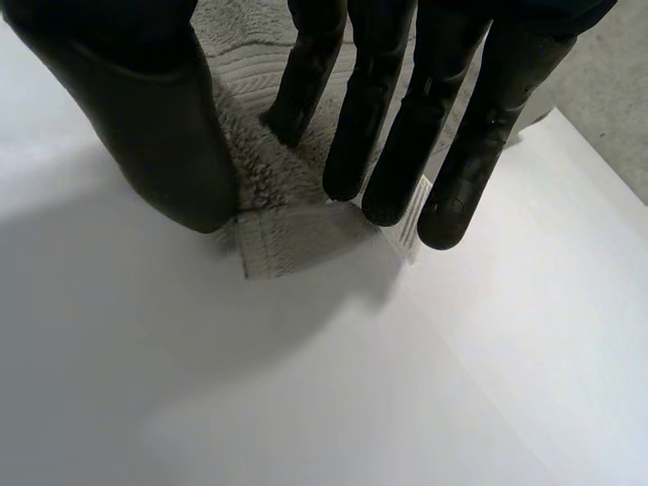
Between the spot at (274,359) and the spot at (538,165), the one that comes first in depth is the spot at (274,359).
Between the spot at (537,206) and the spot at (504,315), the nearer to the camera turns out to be the spot at (504,315).
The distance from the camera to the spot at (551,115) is 0.530 m.
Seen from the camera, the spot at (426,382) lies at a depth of 0.227 m.
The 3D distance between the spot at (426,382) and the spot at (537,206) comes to 0.256 m.
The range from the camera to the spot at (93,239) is 0.175 m.
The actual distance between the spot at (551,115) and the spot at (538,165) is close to 0.141 m.
